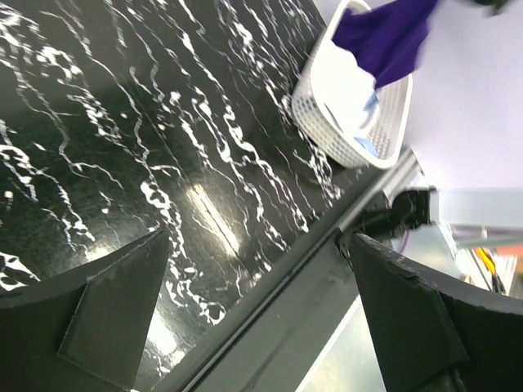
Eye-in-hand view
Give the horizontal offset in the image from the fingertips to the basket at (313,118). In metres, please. 0.086 metres right
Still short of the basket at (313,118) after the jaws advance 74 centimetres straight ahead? nope
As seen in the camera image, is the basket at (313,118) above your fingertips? yep
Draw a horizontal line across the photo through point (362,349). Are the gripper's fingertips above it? yep
